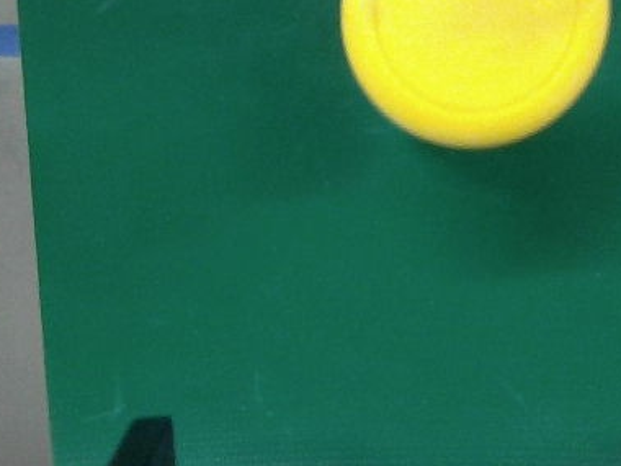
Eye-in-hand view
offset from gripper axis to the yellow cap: right: 12 millimeters / up: 87 millimeters
